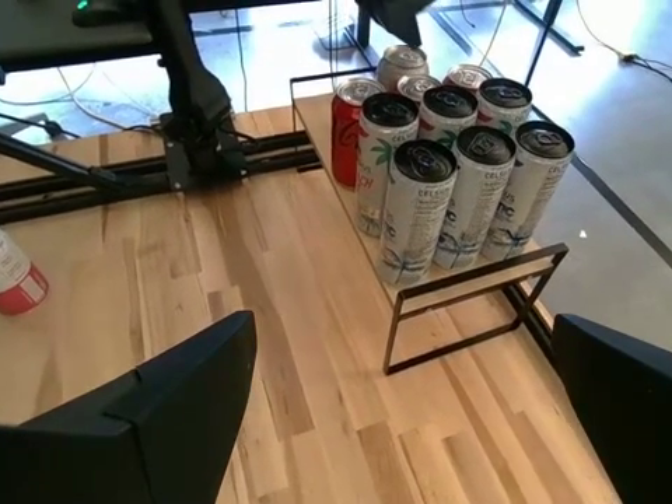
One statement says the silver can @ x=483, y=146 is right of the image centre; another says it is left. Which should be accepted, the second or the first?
The first.

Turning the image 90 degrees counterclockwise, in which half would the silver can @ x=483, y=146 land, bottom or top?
Top.

